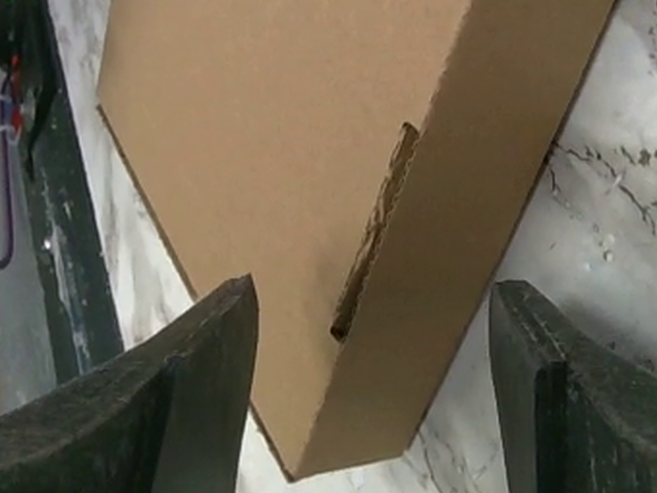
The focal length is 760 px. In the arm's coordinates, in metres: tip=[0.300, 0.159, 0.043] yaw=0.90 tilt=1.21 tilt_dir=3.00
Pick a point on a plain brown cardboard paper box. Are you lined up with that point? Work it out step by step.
Plain brown cardboard paper box: pixel (354, 39)
Going straight down, the gripper lands at: (394, 290)
Offset right in the picture ≈ -0.001 m
Offset up in the picture ≈ 0.050 m
Picture right, in the arm's axes = (cos(yaw), sin(yaw)) = (cos(0.90), sin(0.90)) = (0.622, 0.783)
Picture up, in the arm's axes = (-sin(yaw), cos(yaw)) = (-0.783, 0.622)
Move = offset right · picture right + offset up · picture up = -0.001 · (0.622, 0.783) + 0.050 · (-0.783, 0.622) = (-0.040, 0.030) m
Target = tip + move = (0.300, 0.159) + (-0.040, 0.030) = (0.260, 0.189) m
Distance to move = √((-0.040)² + 0.030²) = 0.050 m
Lined up (within 0.02 m)? 0.050 ≥ 0.02, so no
